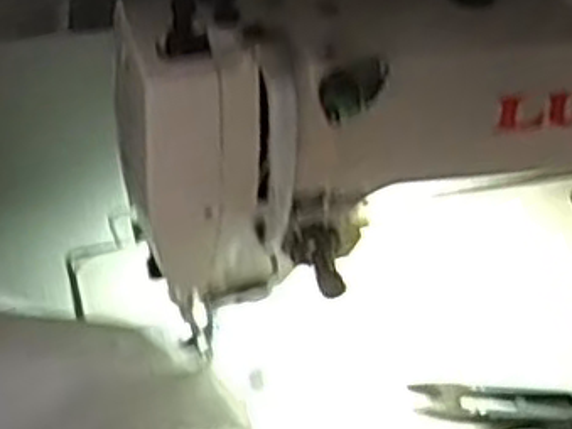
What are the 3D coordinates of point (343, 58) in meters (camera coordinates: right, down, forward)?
(0.023, -0.061, 0.398)

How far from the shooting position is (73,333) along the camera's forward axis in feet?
1.434

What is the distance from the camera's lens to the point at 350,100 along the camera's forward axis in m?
0.394

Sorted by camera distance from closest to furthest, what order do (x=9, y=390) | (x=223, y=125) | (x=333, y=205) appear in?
(x=9, y=390)
(x=223, y=125)
(x=333, y=205)

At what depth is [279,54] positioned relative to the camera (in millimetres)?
392

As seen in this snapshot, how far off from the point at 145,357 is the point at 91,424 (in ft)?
0.277

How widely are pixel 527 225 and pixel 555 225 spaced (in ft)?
0.092

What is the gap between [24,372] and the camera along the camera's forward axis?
0.376 metres

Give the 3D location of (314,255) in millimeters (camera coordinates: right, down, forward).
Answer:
(13, 18, 450)

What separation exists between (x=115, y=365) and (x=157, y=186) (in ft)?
0.260

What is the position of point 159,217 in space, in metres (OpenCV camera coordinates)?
(-0.053, 0.001, 0.424)

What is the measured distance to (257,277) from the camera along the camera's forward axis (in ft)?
1.578

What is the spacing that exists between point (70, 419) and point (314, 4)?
192 mm

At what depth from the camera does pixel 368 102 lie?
402mm

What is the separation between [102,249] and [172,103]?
24.9 cm

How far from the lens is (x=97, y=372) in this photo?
0.412m

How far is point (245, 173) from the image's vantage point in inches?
16.45

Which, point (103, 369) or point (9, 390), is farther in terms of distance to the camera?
point (103, 369)

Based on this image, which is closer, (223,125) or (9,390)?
(9,390)

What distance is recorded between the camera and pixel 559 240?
71.0 cm

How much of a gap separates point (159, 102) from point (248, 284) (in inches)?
5.08

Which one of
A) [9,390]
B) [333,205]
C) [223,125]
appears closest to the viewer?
[9,390]
